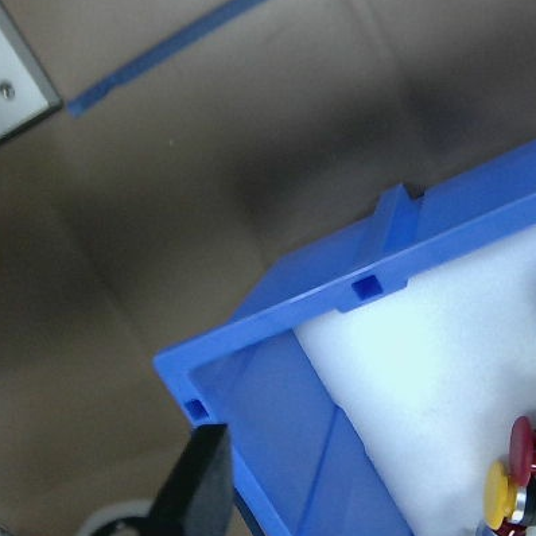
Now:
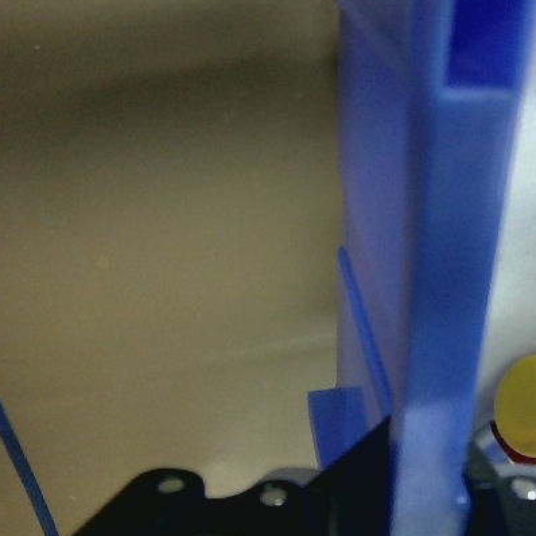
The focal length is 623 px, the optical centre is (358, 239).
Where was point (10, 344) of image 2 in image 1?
hidden
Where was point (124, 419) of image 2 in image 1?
hidden
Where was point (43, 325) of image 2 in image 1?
hidden
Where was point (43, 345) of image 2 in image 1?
hidden
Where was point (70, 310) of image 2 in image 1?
hidden
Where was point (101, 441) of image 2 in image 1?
hidden
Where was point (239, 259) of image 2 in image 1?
hidden
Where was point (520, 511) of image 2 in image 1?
on the gripper
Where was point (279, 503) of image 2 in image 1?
on the gripper
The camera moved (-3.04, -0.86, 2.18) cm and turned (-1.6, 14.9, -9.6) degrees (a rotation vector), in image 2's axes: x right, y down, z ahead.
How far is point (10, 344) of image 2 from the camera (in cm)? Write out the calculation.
Same point in image 1: hidden, so can't triangulate
Depth ≈ 36.4 cm
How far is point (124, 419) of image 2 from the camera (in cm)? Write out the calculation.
Same point in image 1: hidden, so can't triangulate
Depth ≈ 38.4 cm
